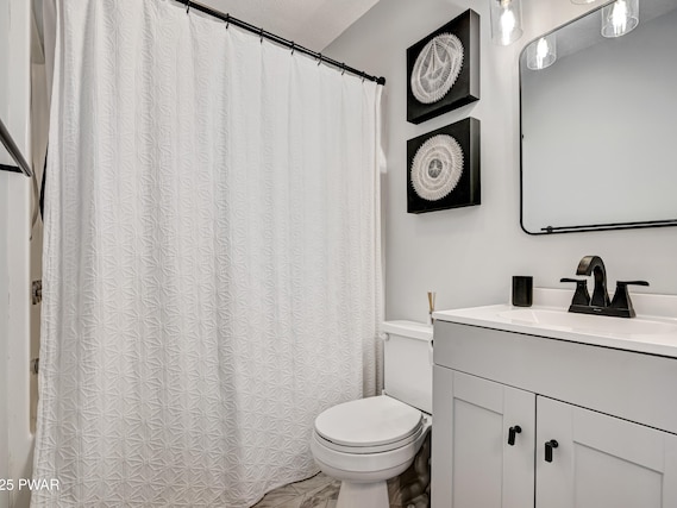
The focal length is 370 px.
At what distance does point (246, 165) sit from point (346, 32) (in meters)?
1.46

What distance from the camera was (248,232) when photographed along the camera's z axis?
5.40 ft

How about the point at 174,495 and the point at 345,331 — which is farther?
the point at 345,331

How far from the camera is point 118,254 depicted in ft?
4.47

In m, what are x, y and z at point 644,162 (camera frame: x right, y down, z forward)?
(0.98, -0.29, 1.14)

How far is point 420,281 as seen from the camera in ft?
6.33

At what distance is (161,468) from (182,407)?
23 centimetres

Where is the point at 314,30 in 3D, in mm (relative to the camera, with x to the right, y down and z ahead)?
(-156, -1506, 2468)

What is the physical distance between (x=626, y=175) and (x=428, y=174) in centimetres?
82

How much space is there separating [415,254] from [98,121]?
59.0 inches

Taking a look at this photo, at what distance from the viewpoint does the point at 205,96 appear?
1.56 meters

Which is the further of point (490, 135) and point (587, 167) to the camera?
point (490, 135)

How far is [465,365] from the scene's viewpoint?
42.8 inches

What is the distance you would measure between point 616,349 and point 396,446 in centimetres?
83

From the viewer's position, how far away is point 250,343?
1.64 m

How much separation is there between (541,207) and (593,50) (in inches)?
22.3

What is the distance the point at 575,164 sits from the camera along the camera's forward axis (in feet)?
4.30

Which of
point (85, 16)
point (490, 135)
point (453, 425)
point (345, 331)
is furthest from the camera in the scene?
point (345, 331)

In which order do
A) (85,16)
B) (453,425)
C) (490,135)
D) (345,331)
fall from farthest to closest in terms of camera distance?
(345,331) > (490,135) > (85,16) > (453,425)

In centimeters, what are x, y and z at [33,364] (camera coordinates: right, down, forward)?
(-114, 41, 141)

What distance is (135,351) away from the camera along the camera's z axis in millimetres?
1393

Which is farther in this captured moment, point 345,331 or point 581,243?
point 345,331

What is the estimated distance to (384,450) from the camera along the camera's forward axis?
4.25ft
